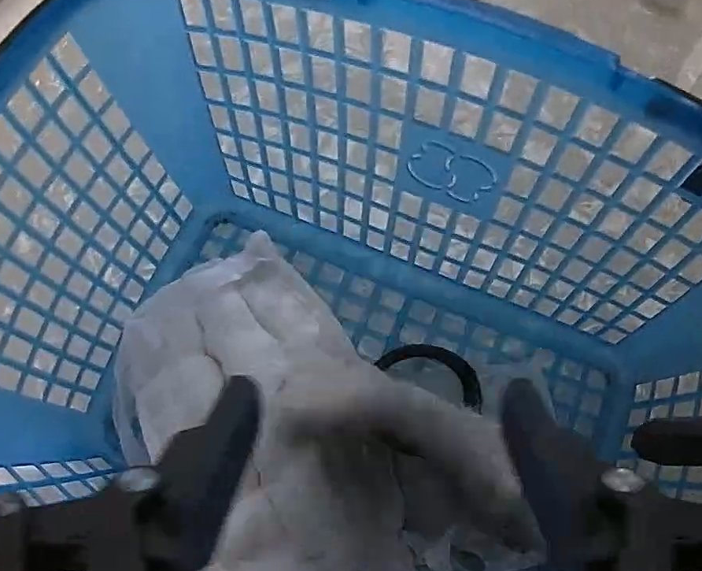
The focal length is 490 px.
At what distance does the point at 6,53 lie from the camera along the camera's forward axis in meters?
0.099

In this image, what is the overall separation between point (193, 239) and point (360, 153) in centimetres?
9.7

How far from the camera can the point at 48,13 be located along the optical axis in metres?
0.105

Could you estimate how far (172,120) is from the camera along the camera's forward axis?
16.6 cm

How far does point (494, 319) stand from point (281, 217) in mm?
103

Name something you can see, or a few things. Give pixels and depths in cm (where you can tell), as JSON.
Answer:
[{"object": "black ring-shaped band", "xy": [433, 361]}, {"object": "blue plastic basket", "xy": [0, 219], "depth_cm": 12.3}, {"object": "grey-white soft cloth", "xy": [291, 439], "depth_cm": 14.8}]

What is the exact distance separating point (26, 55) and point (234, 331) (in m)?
0.123

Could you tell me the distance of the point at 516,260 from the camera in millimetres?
168

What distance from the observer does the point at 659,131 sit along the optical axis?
0.094m

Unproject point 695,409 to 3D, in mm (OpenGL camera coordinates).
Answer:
(136, -52, -152)

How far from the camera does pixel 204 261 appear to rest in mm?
214

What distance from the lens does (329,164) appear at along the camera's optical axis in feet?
0.550

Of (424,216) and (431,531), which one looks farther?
(424,216)

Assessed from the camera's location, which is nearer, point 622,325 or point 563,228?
point 563,228

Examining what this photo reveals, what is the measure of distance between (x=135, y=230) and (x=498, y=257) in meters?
0.144

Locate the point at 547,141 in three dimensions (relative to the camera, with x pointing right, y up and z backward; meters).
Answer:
(0.053, 0.039, -0.119)

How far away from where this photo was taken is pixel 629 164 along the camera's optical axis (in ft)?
0.360

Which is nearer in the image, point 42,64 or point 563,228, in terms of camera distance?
point 42,64
